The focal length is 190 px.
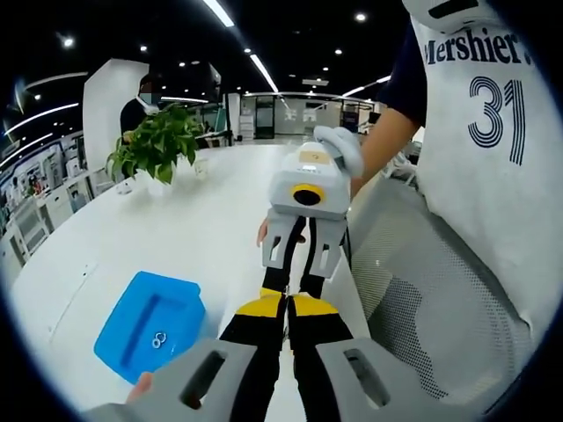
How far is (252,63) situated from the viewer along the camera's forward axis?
3387 millimetres

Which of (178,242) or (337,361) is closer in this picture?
(337,361)

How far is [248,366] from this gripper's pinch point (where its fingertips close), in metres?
0.073

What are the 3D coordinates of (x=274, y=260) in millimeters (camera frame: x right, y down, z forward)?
(-9, 49, 183)

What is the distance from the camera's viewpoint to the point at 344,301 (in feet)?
0.823

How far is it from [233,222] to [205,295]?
227 millimetres

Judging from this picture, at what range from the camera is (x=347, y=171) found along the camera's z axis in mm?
160

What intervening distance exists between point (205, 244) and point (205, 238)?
0.025m

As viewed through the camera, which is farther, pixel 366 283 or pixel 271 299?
pixel 366 283

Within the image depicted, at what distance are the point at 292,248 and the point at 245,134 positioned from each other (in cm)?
606.9

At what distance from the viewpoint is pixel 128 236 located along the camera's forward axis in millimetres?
374

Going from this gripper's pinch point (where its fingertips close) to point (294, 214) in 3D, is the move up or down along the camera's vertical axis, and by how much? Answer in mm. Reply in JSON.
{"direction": "up", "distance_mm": 57}

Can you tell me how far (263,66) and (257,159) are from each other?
396.2 centimetres

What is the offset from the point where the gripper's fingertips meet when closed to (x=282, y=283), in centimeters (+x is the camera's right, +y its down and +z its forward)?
(-0.3, 1.1, 5.7)

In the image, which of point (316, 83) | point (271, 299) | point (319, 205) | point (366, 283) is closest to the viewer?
point (271, 299)

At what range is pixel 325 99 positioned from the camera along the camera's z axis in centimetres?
500.7

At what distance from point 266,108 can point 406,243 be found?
599.7cm

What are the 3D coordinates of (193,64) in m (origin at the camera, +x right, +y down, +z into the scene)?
(-1.888, -3.145, 2.648)

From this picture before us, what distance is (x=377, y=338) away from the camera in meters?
0.201

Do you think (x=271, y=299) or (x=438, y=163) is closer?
(x=271, y=299)

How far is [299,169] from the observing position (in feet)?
0.472

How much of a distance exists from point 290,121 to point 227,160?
197.12 inches

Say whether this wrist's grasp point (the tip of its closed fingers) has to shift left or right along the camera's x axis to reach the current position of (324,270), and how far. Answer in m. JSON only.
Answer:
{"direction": "right", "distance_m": 0.037}

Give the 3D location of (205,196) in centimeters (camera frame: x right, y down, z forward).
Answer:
(-27.0, -5.5, 60.6)

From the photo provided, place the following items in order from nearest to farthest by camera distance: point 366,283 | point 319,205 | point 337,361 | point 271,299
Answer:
1. point 337,361
2. point 271,299
3. point 319,205
4. point 366,283

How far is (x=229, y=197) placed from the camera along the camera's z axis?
0.597 meters

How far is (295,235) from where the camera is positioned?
197 millimetres
